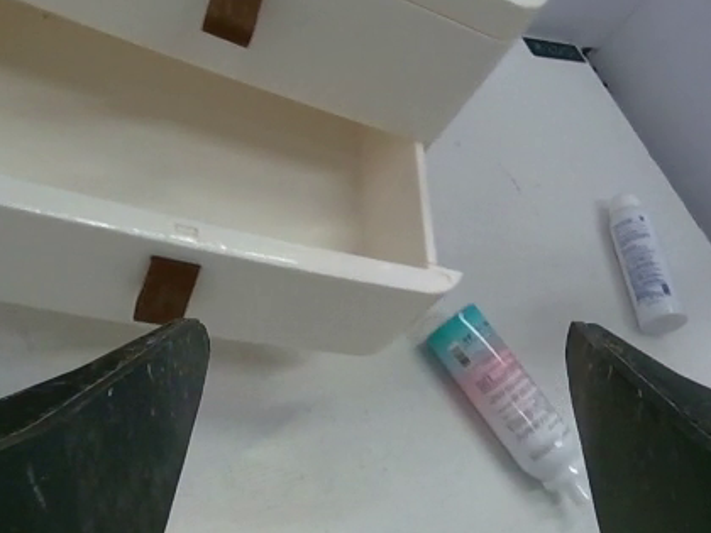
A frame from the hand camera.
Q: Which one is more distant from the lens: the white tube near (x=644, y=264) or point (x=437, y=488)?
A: the white tube near (x=644, y=264)
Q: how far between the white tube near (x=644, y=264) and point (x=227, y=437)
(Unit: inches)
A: 16.8 inches
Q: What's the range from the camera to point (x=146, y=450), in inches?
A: 4.8 inches
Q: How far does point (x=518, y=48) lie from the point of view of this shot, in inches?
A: 31.9 inches
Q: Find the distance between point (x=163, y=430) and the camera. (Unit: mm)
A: 129 millimetres
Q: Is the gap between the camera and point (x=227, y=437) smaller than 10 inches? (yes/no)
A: no
